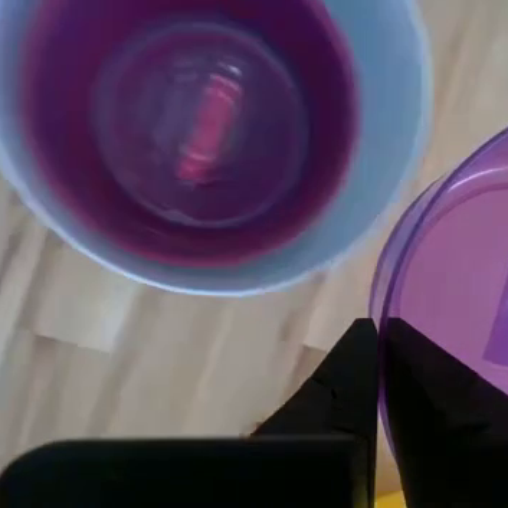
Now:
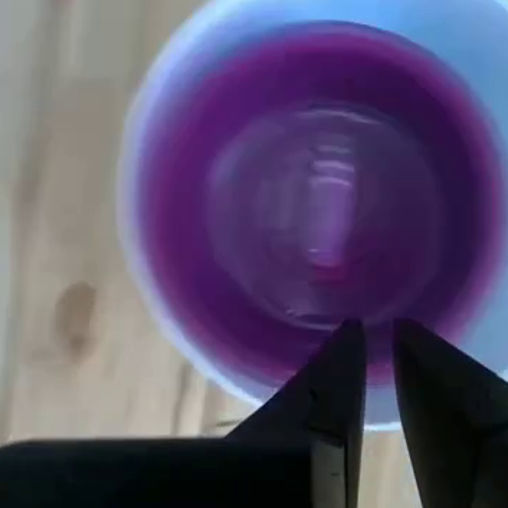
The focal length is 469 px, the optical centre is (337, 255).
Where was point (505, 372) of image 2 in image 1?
[320, 264]
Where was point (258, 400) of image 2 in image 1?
[87, 250]
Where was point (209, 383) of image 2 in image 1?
[41, 253]
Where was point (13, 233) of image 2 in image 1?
out of view
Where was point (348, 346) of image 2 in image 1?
on the gripper
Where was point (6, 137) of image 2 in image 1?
out of view
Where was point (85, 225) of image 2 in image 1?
out of view
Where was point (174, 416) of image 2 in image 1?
out of view
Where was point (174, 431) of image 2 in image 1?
out of view
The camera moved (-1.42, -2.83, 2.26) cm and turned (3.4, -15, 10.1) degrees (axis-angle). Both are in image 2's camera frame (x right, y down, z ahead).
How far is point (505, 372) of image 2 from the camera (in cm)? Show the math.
Match in image 1: (320, 264)
Lens distortion: small
Without the rotation = (320, 264) rotated by (-3.4, 15, -10.1) degrees = (449, 284)
Parallax in y = 284 - 372 = -88 px
Pixels from centre = 284 - 255 = 29 px
Depth = (focal length * move down - pixels from centre * move ahead) / parallax = (469 * (-2.83) - 29 * 2.26) / (-88) = (-1327.27 - 65.54) / (-88) = -1392.81 / (-88) = 15.8 cm
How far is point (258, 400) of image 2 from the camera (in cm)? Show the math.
Match in image 1: (87, 250)
Lens distortion: small
Without the rotation = (87, 250) rotated by (-3.4, 15, -10.1) degrees = (232, 307)
Parallax in y = 307 - 400 = -93 px
Pixels from centre = 307 - 255 = 52 px
Depth = (focal length * move down - pixels from centre * move ahead) / parallax = (469 * (-2.83) - 52 * 2.26) / (-93) = (-1327.27 - 117.52) / (-93) = -1444.79 / (-93) = 15.5 cm
